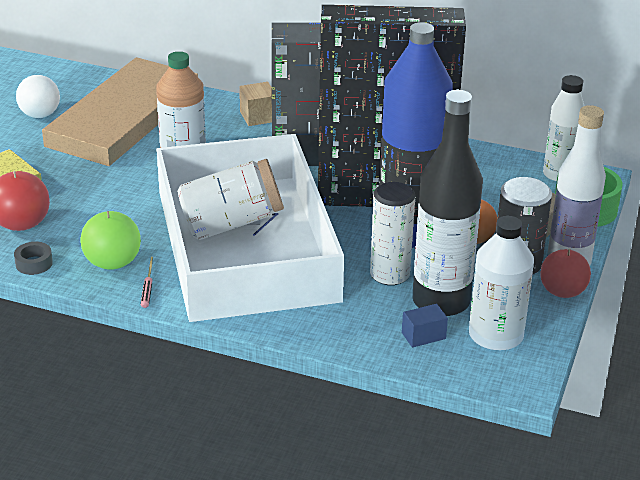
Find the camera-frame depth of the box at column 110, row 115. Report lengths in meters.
Estimated at 2.05 meters.
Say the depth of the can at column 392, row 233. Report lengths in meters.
I'd say 1.72 meters.
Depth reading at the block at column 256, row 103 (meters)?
Estimated at 2.07 meters.
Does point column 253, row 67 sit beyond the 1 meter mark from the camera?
yes
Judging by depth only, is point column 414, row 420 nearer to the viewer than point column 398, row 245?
no
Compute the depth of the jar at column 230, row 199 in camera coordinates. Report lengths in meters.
About 1.78 meters.
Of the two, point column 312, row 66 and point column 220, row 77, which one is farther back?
Point column 220, row 77 lies farther out.
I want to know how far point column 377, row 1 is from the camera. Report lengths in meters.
It's 2.18 meters away.
